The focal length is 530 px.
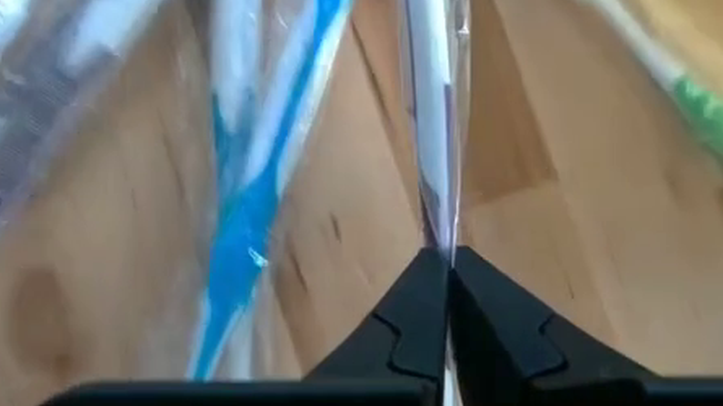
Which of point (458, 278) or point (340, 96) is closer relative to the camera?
point (458, 278)

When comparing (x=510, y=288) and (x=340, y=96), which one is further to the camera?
(x=340, y=96)

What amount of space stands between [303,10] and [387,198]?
59 millimetres

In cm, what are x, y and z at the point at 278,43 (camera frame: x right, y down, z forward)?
(-2.3, -4.5, 14.7)

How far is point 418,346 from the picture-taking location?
64 millimetres

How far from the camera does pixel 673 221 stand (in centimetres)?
14.5

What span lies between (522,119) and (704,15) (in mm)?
66

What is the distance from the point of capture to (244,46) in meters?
0.146

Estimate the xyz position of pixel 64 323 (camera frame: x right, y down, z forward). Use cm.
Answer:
(-8.1, 3.3, 15.1)

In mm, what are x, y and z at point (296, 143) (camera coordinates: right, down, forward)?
(-17, -16, 144)

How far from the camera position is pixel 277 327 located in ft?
0.486

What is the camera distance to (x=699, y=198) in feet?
0.475

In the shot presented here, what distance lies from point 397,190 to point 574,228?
0.052m

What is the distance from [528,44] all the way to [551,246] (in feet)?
0.195

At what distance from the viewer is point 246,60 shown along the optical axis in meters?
0.146

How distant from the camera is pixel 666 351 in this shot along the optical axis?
14.3cm

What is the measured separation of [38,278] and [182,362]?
4.7cm

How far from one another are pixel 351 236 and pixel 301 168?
2.4 centimetres

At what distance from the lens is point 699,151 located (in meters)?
0.145

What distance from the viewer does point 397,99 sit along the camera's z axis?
15.0cm
